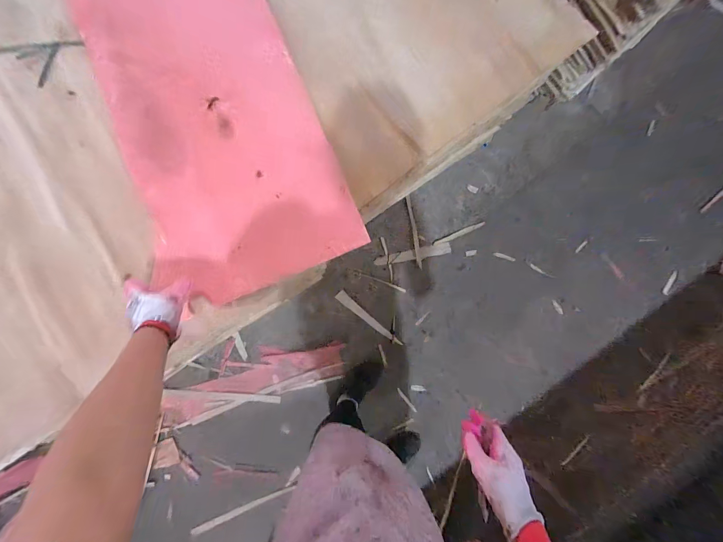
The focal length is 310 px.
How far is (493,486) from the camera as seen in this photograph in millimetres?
445

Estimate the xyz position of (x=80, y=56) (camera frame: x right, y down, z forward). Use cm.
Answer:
(-62.5, -47.8, 68.2)

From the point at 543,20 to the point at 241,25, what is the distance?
733mm

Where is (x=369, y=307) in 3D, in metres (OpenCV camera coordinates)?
(0.033, 0.157, 1.339)

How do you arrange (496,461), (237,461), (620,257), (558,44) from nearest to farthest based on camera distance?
(496,461), (558,44), (237,461), (620,257)

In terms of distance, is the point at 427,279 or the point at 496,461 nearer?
the point at 496,461

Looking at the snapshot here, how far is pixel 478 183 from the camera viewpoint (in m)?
1.381

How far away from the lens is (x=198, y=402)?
4.220 ft

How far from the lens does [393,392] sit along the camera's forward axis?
4.281 feet

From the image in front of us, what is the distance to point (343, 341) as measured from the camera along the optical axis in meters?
1.319

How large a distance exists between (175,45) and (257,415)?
1.294 m

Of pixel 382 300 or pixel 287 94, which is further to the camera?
pixel 382 300

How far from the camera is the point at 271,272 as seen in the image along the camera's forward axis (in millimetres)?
710

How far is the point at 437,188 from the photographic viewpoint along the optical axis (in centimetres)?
135.6

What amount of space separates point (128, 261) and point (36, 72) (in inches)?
18.37

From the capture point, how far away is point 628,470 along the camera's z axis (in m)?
0.828

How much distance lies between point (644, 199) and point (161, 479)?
2427mm

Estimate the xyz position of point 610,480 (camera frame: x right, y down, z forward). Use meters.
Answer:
(0.706, 0.592, 0.869)

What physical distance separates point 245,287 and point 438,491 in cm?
116.0

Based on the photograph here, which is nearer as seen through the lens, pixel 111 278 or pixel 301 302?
pixel 111 278

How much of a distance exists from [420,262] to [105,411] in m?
1.152

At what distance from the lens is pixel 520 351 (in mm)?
1476

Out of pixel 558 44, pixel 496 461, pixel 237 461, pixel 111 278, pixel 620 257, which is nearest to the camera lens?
pixel 496 461
